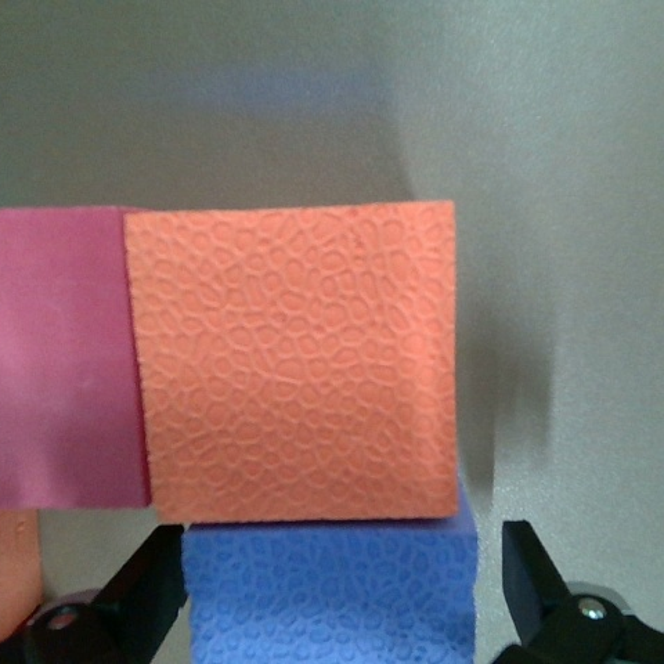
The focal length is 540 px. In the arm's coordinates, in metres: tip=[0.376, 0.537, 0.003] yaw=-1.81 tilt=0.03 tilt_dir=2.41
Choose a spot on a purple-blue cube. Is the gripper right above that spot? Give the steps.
Purple-blue cube: pixel (329, 591)
Where the gripper would land: (345, 529)
Gap right in the picture ~ 0.000 m
Gap up in the picture ~ 0.016 m, after correcting for the viewing angle (in raw pixels, the point is below the landing spot)
Picture right, in the arm's axes = (cos(yaw), sin(yaw)) = (cos(-1.81), sin(-1.81)) = (-0.237, -0.972)
Picture up, in the arm's axes = (-sin(yaw), cos(yaw)) = (0.972, -0.237)
Move = gap right * picture right + gap up * picture up = 0.000 * (-0.237, -0.972) + 0.016 * (0.972, -0.237) = (0.016, -0.004) m
Target = tip + move = (0.376, 0.537) + (0.016, -0.004) = (0.392, 0.533) m
Length of the move = sqrt(0.016**2 + (-0.004)**2) = 0.016 m
Lined up (within 0.02 m)? 0.016 < 0.02, so yes
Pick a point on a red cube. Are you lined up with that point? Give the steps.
Red cube: pixel (32, 357)
Where the gripper would land: (345, 529)
Gap right in the picture ~ -0.055 m
Gap up in the picture ~ 0.064 m
Picture right, in the arm's axes = (cos(yaw), sin(yaw)) = (cos(-1.81), sin(-1.81)) = (-0.237, -0.972)
Picture up, in the arm's axes = (-sin(yaw), cos(yaw)) = (0.972, -0.237)
Move = gap right * picture right + gap up * picture up = -0.055 * (-0.237, -0.972) + 0.064 * (0.972, -0.237) = (0.075, 0.038) m
Target = tip + move = (0.376, 0.537) + (0.075, 0.038) = (0.451, 0.575) m
Length of the move = sqrt(0.075**2 + 0.038**2) = 0.084 m
Lined up (within 0.02 m)? 0.084 >= 0.02, so no
